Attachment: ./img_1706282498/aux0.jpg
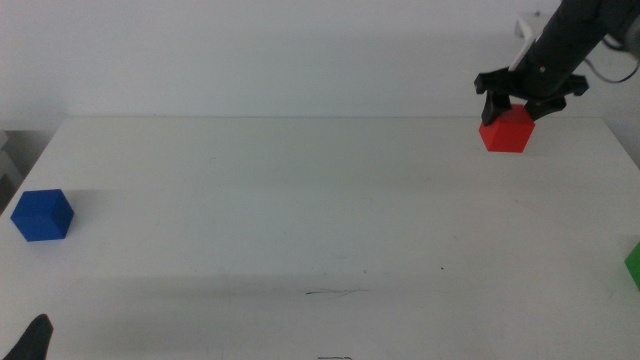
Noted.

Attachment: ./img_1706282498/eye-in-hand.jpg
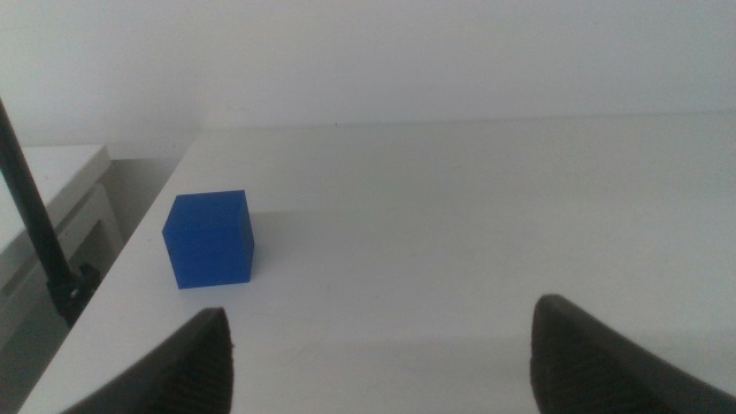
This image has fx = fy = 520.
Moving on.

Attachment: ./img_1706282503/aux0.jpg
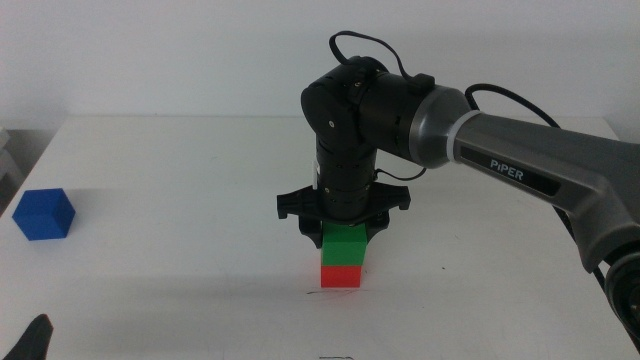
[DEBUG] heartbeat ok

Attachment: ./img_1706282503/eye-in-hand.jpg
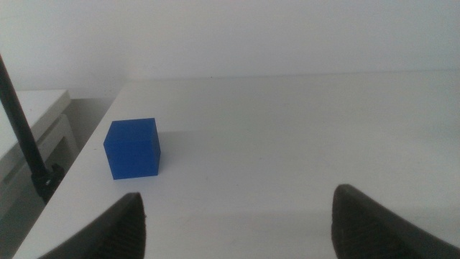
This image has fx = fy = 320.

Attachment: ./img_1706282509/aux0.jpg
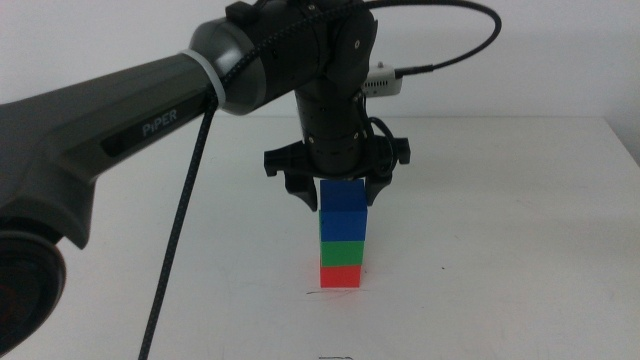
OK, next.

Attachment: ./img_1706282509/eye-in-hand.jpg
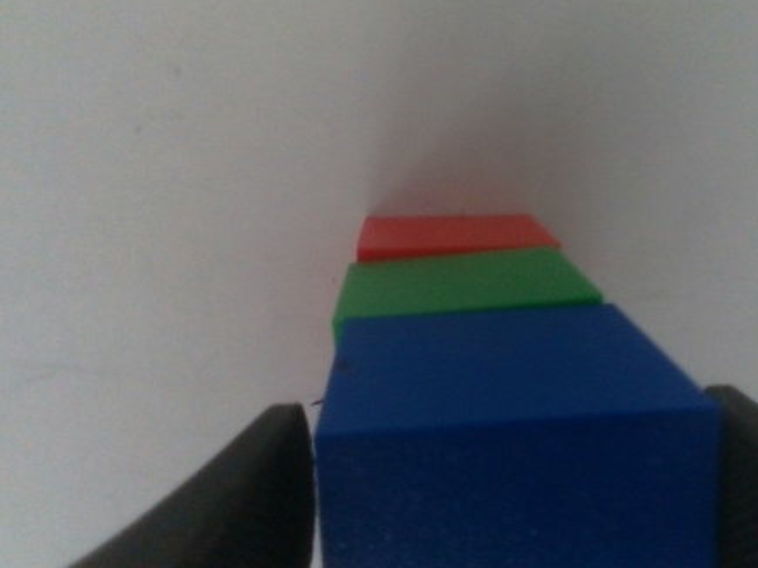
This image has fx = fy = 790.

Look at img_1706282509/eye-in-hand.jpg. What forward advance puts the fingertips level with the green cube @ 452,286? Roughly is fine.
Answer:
Projected onto the approach axis, the distance from the fingertips to the green cube @ 452,286 comes to 7 centimetres.
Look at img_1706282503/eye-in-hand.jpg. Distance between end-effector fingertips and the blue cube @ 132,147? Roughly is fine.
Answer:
The distance from the fingertips to the blue cube @ 132,147 is 27 centimetres.
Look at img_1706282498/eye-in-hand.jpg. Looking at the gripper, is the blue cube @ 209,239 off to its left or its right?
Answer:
The blue cube @ 209,239 lies to the gripper's left.
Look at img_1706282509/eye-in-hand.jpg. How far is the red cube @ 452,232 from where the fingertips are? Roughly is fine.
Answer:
The red cube @ 452,232 sits 11 centimetres from the gripper's fingertips.
